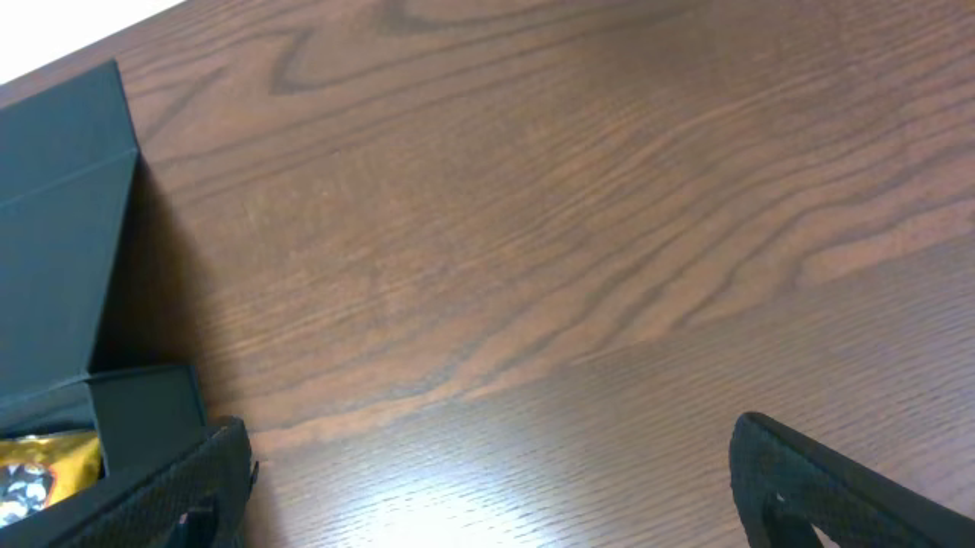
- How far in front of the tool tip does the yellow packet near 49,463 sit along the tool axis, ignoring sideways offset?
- Close to 17.4 cm.
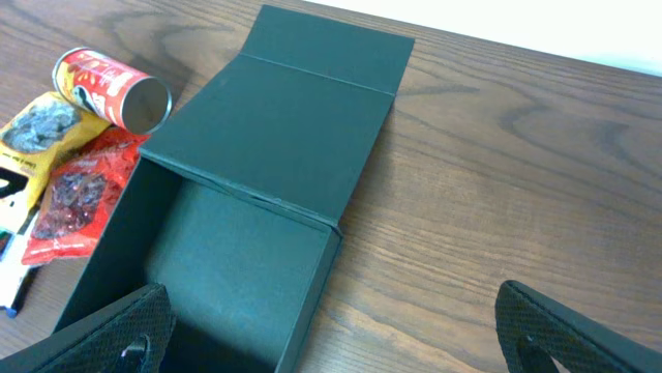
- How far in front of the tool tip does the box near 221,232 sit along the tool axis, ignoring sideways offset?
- Close to 23.8 cm.
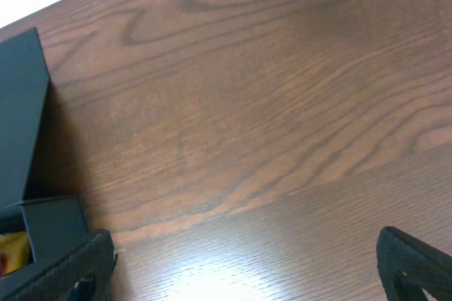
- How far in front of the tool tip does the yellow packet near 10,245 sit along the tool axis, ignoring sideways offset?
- Close to 18.9 cm.
